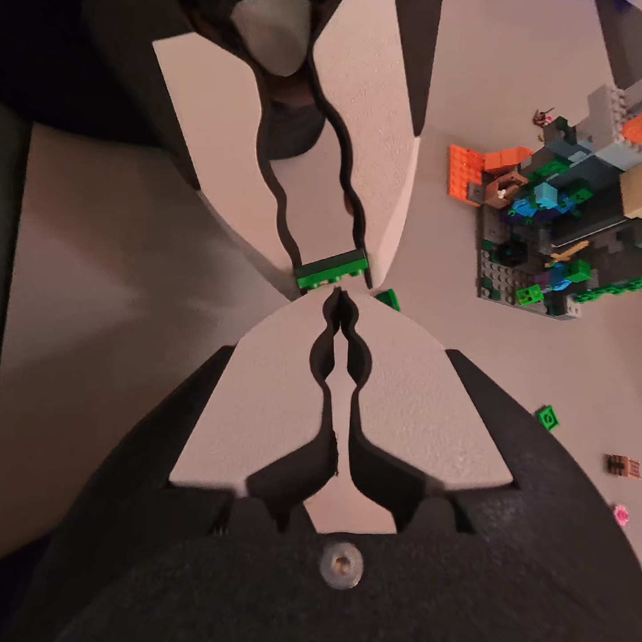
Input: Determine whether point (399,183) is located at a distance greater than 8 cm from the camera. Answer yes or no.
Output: Yes.
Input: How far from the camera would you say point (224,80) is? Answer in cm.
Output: Estimated at 10.6 cm.
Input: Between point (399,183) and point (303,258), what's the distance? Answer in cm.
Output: Estimated: 11.5 cm.
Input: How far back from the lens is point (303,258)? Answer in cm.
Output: Looks like 22.7 cm.
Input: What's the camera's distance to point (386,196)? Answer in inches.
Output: Estimated at 4.7 in.
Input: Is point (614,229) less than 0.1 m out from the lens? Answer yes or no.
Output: No.
